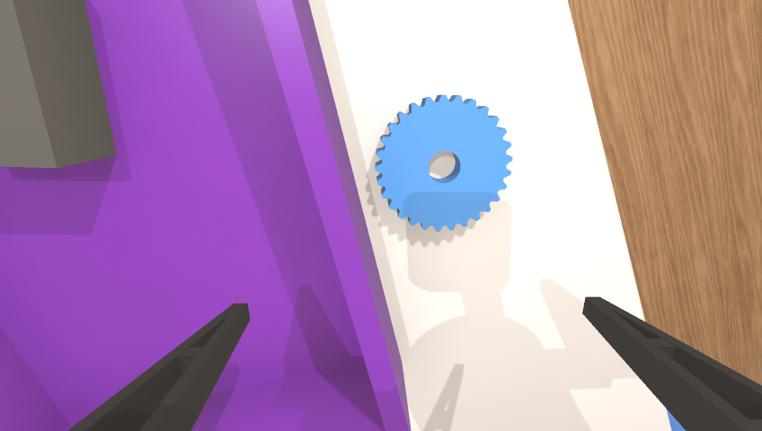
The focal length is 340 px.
I can touch the tray located at (200, 233) with my fingertips by moving 81mm to the left, 6mm up and 44mm forward.
For the fingers to line up with the gear located at (432, 137), the hand should shift 9mm to the right.
Compared with the fingertips, the surface at (506, 248) sits off to the side by 44mm to the right.
The gripper is lined up with the surface at (163, 147) once it moves 89mm to the left and 40mm up.
For the TCP to aim directly at the surface at (512, 351), the required in-plane correction is 54mm to the right and 58mm down.
The up/down move of the end effector in its own frame that lines it up with the gear located at (432, 137) is 44mm up.
